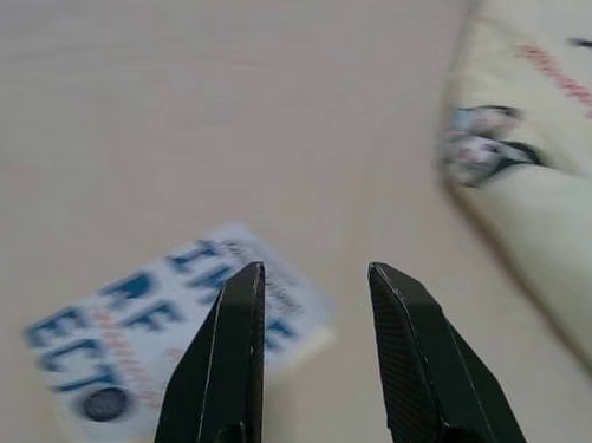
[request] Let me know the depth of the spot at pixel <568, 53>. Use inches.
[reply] about 25.2 in
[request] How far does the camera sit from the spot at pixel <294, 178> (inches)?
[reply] about 19.7 in
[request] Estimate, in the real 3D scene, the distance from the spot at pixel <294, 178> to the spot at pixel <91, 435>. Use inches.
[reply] about 11.5 in
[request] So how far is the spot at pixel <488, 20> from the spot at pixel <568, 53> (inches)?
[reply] about 4.6 in
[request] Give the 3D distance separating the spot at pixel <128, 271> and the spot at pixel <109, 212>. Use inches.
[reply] about 2.6 in
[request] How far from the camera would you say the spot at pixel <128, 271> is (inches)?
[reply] about 16.1 in
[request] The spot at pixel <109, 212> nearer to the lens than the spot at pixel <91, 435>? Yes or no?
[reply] no
